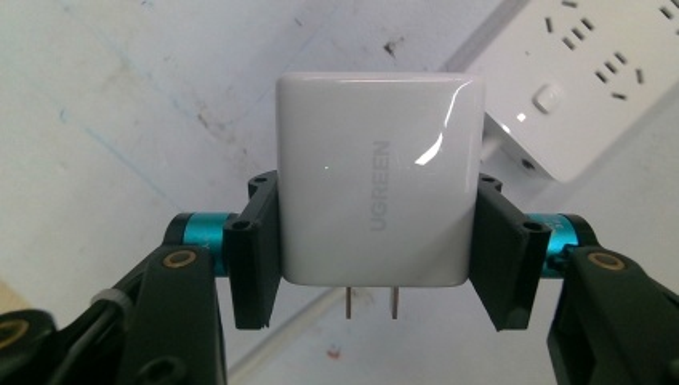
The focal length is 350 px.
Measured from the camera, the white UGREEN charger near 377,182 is 9cm away.
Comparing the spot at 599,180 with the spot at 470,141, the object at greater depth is the spot at 599,180.
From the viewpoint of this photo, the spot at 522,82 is 18cm away.
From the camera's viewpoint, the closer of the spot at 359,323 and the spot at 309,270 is the spot at 309,270.
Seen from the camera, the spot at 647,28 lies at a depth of 18cm.
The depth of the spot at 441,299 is 23cm.
